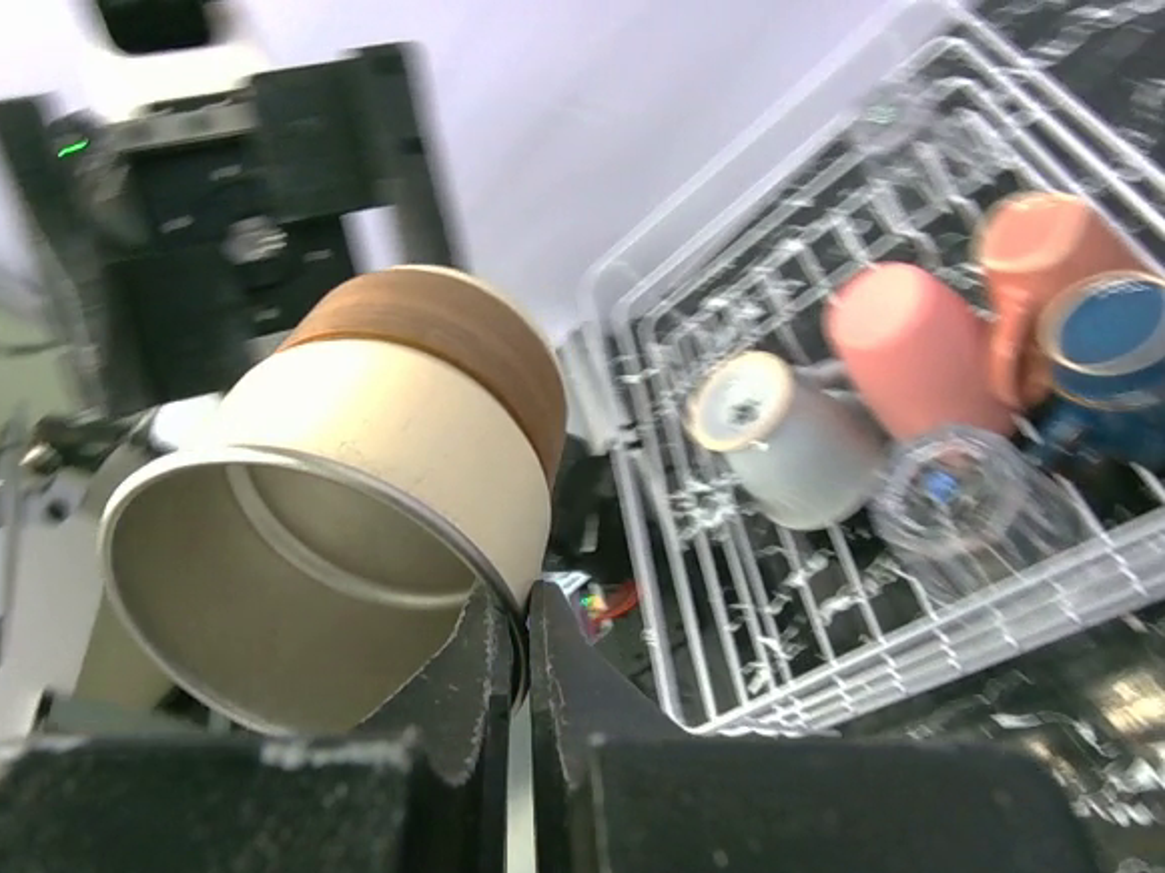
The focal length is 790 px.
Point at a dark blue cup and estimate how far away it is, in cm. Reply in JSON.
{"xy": [1105, 326], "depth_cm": 33.8}
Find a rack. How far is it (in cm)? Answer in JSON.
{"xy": [779, 631], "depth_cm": 51.4}
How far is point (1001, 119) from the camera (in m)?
0.543
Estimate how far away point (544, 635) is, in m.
0.109
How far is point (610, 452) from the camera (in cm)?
71.0
